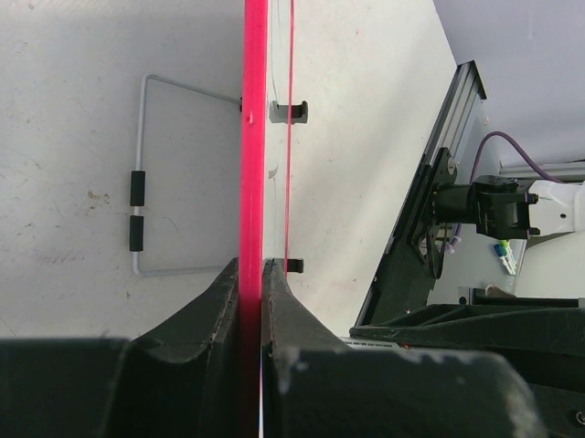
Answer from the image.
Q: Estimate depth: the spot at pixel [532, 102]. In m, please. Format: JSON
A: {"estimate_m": 0.789}
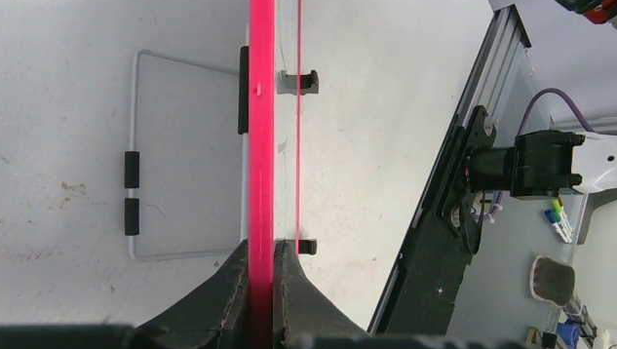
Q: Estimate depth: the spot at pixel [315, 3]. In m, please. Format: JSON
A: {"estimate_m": 0.431}
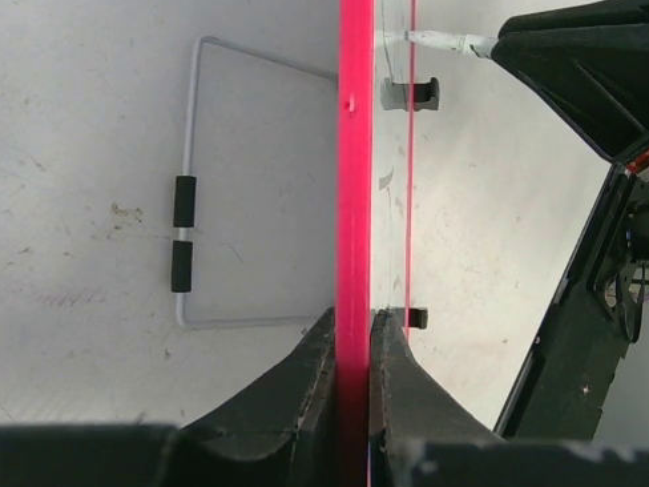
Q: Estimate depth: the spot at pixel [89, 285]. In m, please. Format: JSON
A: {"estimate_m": 0.283}
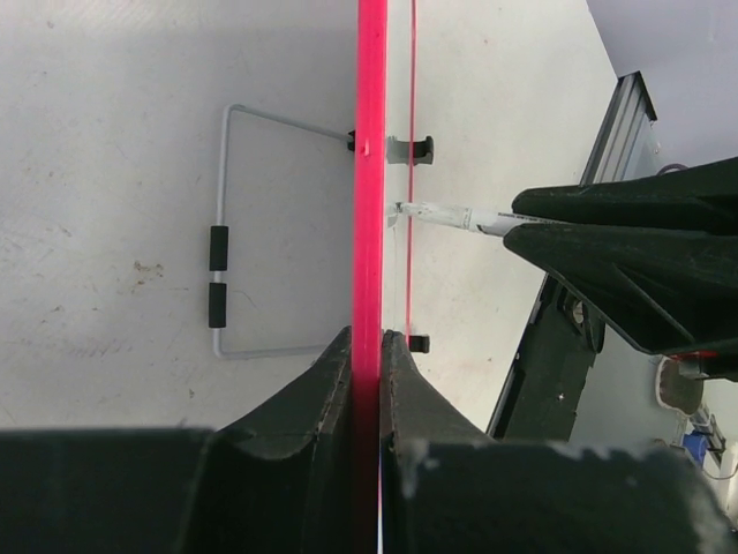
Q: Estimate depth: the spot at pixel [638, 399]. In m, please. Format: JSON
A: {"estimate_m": 0.762}
